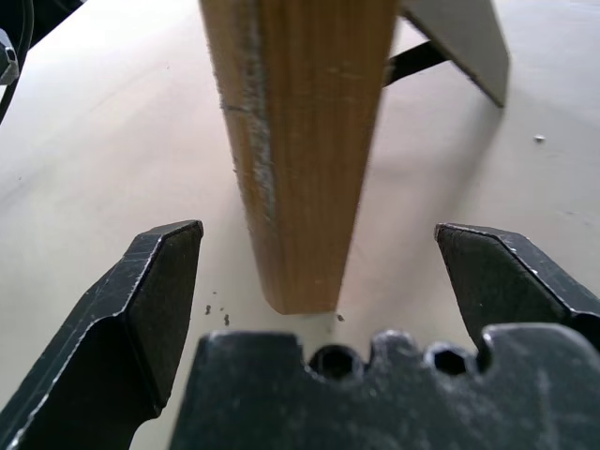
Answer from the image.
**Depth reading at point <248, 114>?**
0.070 meters

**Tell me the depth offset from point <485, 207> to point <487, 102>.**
0.023 meters

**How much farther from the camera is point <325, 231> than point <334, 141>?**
0.020 meters

